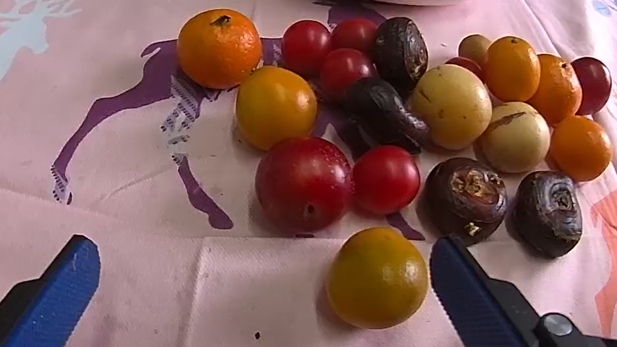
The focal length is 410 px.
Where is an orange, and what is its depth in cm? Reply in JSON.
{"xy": [220, 45], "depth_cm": 19.7}
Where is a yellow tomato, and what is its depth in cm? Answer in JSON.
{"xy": [274, 99], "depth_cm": 17.5}
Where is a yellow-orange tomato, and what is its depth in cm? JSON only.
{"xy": [512, 63], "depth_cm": 18.6}
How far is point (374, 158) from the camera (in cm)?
16.5
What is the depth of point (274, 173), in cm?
14.9
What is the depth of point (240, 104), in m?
0.181
